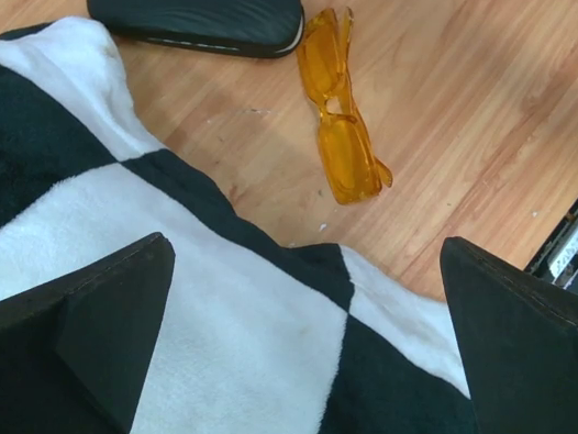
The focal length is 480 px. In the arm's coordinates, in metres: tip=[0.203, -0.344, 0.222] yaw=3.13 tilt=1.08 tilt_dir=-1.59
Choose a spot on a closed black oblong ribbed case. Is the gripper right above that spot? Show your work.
Closed black oblong ribbed case: at (195, 8)
Where the gripper would land: (302, 258)
Error right in the image: about -0.084 m
Error up in the image: about 0.181 m
Image right, in the arm's axes = (cos(yaw), sin(yaw)) = (cos(3.13), sin(3.13)) = (-1.000, 0.012)
Image up, in the arm's axes = (-sin(yaw), cos(yaw)) = (-0.012, -1.000)
Move = error right * image right + error up * image up = -0.084 * (-1.000, 0.012) + 0.181 * (-0.012, -1.000) = (0.082, -0.182) m
Target = tip + move = (0.203, -0.344) + (0.082, -0.182) = (0.285, -0.526) m
Distance to move = sqrt(0.082^2 + (-0.182)^2) = 0.200 m
Lined up (within 0.02 m)? 0.200 >= 0.02, so no
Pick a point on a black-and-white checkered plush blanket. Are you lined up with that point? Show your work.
Black-and-white checkered plush blanket: at (52, 189)
Where the gripper would land: (302, 258)
Error right in the image: about -0.113 m
Error up in the image: about 0.025 m
Image right, in the arm's axes = (cos(yaw), sin(yaw)) = (cos(3.13), sin(3.13)) = (-1.000, 0.012)
Image up, in the arm's axes = (-sin(yaw), cos(yaw)) = (-0.012, -1.000)
Move = error right * image right + error up * image up = -0.113 * (-1.000, 0.012) + 0.025 * (-0.012, -1.000) = (0.113, -0.026) m
Target = tip + move = (0.203, -0.344) + (0.113, -0.026) = (0.316, -0.370) m
Distance to move = sqrt(0.113^2 + (-0.026)^2) = 0.116 m
Lined up (within 0.02 m)? 0.116 >= 0.02, so no
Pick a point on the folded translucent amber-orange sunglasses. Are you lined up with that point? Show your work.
Folded translucent amber-orange sunglasses: at (340, 112)
Where the gripper would land: (302, 258)
Error right in the image: about 0.025 m
Error up in the image: about 0.111 m
Image right, in the arm's axes = (cos(yaw), sin(yaw)) = (cos(3.13), sin(3.13)) = (-1.000, 0.012)
Image up, in the arm's axes = (-sin(yaw), cos(yaw)) = (-0.012, -1.000)
Move = error right * image right + error up * image up = 0.025 * (-1.000, 0.012) + 0.111 * (-0.012, -1.000) = (-0.026, -0.111) m
Target = tip + move = (0.203, -0.344) + (-0.026, -0.111) = (0.177, -0.455) m
Distance to move = sqrt((-0.026)^2 + (-0.111)^2) = 0.114 m
Lined up (within 0.02 m)? 0.114 >= 0.02, so no
